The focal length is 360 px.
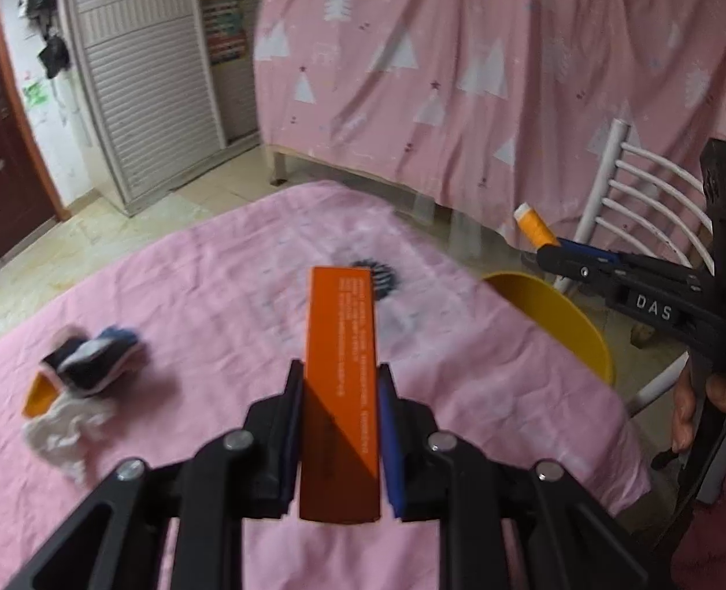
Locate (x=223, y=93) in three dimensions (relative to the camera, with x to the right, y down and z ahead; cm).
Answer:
(-86.1, -128.3, 187.2)

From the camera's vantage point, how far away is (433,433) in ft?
0.265

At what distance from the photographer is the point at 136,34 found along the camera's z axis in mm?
1169

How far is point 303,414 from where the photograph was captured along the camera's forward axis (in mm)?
99

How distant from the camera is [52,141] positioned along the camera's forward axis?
1439 mm

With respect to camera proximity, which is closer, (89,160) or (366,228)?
(366,228)

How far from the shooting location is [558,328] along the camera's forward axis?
44.4 cm

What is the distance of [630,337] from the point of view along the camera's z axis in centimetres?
114.4

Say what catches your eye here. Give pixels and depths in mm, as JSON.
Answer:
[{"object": "spool", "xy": [535, 223], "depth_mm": 219}, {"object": "bin", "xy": [559, 318], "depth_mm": 439}, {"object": "long orange box", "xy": [341, 364], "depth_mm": 109}, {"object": "pink-covered table", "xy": [295, 586], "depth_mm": 131}, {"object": "pink tree-patterned sheet", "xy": [507, 53], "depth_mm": 908}]

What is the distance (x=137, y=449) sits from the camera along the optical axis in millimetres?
180

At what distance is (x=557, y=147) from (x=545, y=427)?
1115 mm

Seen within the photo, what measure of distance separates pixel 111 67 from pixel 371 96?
1.326 metres

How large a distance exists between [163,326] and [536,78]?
1.205 m

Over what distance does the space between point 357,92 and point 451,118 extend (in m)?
0.396

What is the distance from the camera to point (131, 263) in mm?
294

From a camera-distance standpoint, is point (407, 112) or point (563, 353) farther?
point (407, 112)

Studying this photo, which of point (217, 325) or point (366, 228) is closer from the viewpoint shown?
point (217, 325)

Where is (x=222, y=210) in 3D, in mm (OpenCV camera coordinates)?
(-726, -440, 1713)
